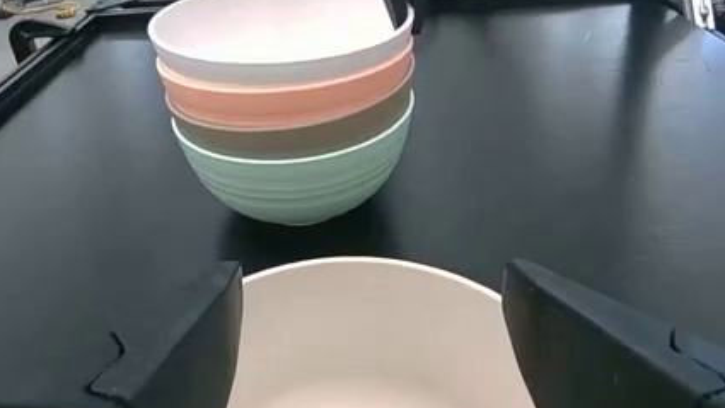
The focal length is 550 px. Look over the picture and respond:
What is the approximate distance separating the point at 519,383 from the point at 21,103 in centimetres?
56.2

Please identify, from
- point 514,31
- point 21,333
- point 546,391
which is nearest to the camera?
point 546,391

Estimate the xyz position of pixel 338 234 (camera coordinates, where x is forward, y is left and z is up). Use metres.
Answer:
(0.361, 0.016, -0.020)

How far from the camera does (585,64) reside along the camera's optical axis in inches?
21.76

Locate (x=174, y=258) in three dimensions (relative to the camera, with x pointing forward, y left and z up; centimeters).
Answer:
(34.9, 12.1, -3.5)

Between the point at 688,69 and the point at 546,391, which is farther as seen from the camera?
the point at 688,69

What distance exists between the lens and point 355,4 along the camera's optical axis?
345mm

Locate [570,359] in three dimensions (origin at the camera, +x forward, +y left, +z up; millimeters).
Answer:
(85, -31, -23)

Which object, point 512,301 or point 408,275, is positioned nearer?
point 512,301

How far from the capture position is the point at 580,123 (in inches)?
18.12

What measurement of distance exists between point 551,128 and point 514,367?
285 millimetres

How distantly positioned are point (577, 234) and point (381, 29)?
0.574ft

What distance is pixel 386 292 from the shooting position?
9.43 inches

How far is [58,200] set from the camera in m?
0.406

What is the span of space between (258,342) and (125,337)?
0.572 ft

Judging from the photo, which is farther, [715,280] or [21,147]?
[21,147]

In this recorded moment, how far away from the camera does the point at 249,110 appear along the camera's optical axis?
26.5 cm

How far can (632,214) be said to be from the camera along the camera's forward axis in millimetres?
364

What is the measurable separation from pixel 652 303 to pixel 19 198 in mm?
437

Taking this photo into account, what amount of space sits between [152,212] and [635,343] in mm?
367

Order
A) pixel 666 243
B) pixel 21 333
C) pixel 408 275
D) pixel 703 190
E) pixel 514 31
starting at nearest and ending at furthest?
1. pixel 408 275
2. pixel 21 333
3. pixel 666 243
4. pixel 703 190
5. pixel 514 31

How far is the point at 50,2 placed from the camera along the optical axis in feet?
13.374

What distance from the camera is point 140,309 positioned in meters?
0.314
